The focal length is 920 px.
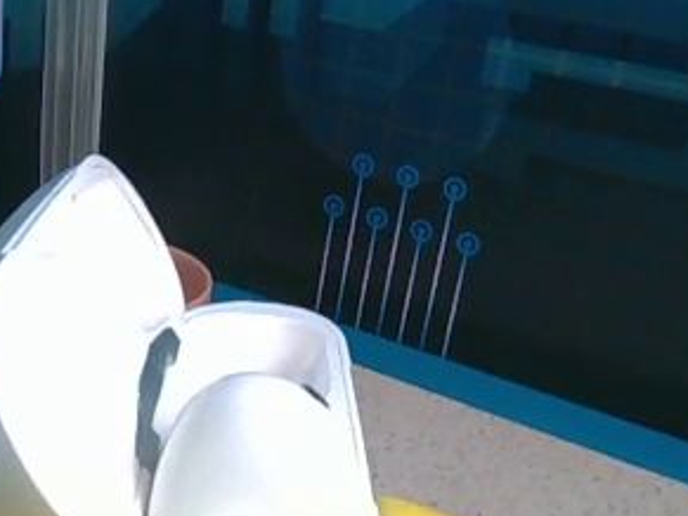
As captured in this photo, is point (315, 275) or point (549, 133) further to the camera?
point (315, 275)

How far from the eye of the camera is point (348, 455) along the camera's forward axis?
7.1 centimetres

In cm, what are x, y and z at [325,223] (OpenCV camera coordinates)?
(-1.7, -2.8, 74.9)

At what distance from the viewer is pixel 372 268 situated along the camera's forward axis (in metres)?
0.744

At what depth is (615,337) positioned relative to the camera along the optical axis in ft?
2.244

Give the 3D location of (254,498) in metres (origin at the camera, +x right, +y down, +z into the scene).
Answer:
(-0.007, 0.017, 0.066)

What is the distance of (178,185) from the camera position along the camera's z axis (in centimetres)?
79.3

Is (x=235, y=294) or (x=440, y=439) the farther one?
(x=235, y=294)

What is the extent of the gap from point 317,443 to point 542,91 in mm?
614

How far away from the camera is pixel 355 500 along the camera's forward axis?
0.072 meters

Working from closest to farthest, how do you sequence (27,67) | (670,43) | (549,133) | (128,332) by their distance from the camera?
1. (128,332)
2. (670,43)
3. (549,133)
4. (27,67)

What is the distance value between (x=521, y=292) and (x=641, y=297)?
0.083 meters

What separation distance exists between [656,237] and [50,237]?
0.625 m

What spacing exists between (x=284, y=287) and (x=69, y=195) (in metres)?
0.700

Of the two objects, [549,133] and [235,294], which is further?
[235,294]

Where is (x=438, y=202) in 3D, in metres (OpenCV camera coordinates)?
(0.069, -0.042, 0.707)

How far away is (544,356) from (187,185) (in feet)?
1.061

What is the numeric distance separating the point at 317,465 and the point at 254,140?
2.281 ft

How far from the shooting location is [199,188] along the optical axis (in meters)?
0.784

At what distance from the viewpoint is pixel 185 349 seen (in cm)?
9.9

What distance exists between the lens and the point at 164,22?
0.750 metres

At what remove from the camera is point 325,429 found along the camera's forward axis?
0.229 ft

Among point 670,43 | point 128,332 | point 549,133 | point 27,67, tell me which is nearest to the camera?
point 128,332
